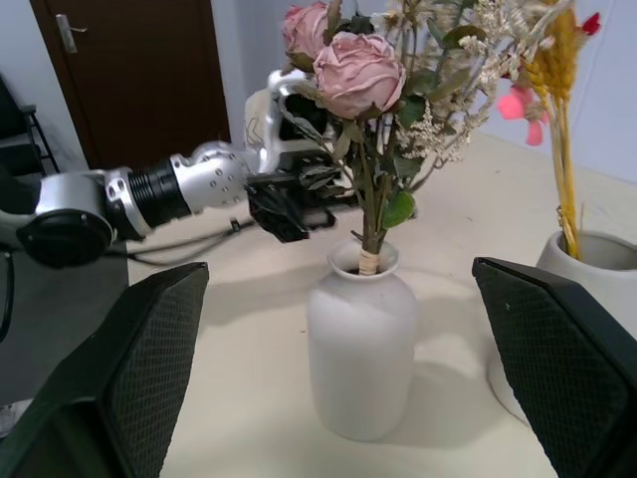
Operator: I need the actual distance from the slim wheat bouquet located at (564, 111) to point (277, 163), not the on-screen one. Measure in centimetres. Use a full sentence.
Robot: As the crow flies, the slim wheat bouquet located at (564, 111) to point (277, 163) is 19.1 cm.
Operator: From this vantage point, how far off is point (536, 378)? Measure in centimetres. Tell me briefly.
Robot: The picture puts point (536, 378) at a depth of 7.5 cm.
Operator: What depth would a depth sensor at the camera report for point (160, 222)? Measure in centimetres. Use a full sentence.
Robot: Relative to the camera, point (160, 222) sits at a depth of 33.1 cm.
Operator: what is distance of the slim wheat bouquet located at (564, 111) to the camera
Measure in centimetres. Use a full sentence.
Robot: The depth at the slim wheat bouquet located at (564, 111) is 24.3 cm.
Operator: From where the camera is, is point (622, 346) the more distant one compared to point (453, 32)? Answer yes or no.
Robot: No.
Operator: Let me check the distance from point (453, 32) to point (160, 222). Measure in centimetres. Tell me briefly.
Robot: distance from point (453, 32) to point (160, 222) is roughly 25.9 cm
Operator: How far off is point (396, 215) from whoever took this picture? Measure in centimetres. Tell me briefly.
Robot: Point (396, 215) has a depth from the camera of 22.2 cm.
